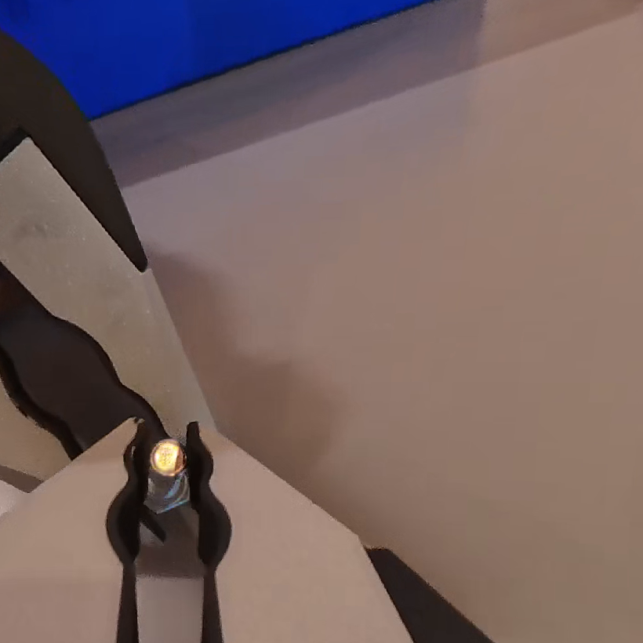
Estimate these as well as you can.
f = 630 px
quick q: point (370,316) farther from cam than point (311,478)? yes
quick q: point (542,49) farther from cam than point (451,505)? yes
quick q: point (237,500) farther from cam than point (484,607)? no
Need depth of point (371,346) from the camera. about 22.8 centimeters
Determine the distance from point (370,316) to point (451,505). about 7.4 centimeters
